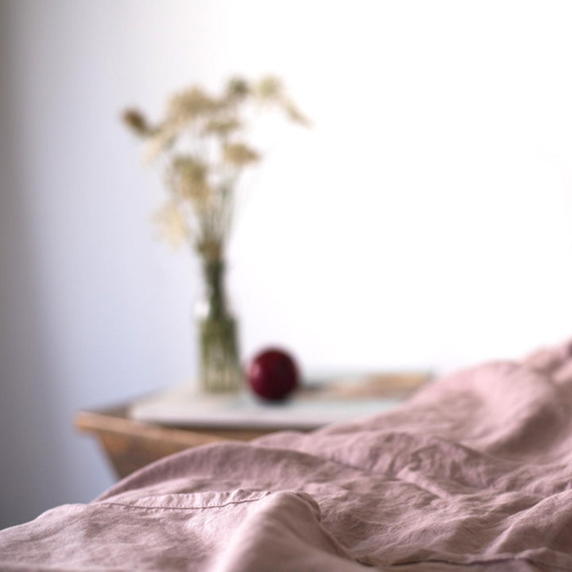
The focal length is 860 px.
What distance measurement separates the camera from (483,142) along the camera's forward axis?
1.55m

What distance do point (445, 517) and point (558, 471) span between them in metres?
0.13

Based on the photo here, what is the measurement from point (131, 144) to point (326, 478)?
1587 mm

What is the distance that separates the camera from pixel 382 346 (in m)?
1.74

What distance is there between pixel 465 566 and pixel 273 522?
10cm

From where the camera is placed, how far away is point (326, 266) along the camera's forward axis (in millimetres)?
1778

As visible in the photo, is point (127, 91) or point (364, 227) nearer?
point (364, 227)

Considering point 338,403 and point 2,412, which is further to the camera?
point 2,412

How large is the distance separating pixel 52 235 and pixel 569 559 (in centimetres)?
194

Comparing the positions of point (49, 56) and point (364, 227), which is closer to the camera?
point (364, 227)

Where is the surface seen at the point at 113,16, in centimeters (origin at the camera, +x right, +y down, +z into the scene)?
(-41, -63, 203)

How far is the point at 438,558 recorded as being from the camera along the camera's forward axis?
1.37 feet

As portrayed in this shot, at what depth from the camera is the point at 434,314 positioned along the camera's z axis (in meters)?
1.67

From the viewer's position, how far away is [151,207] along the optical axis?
2.04m

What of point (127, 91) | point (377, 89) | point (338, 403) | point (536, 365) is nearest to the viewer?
point (536, 365)

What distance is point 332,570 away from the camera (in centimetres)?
35

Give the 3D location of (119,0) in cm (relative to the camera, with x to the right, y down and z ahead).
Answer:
(-39, -67, 202)

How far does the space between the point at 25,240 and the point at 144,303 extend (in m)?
0.42

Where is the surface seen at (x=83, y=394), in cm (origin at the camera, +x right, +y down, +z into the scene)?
(-52, 28, 222)

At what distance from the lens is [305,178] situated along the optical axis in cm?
178

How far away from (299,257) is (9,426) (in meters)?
1.02

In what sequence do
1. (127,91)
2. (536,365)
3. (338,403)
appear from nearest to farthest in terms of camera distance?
(536,365), (338,403), (127,91)

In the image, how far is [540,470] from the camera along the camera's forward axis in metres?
0.57
